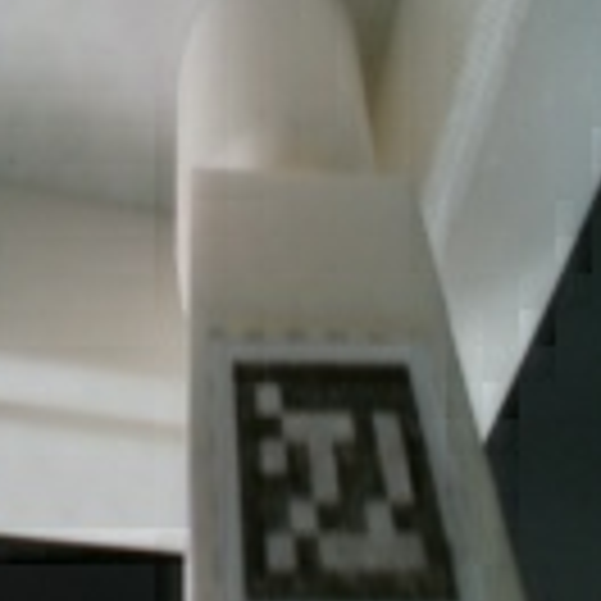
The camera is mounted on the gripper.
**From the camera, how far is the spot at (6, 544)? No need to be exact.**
about 18 centimeters

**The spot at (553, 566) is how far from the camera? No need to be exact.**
about 22 centimeters

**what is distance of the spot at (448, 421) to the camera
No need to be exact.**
about 8 centimeters

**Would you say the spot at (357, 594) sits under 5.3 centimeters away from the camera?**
no

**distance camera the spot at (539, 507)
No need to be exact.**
about 20 centimeters

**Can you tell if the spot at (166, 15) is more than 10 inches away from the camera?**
no

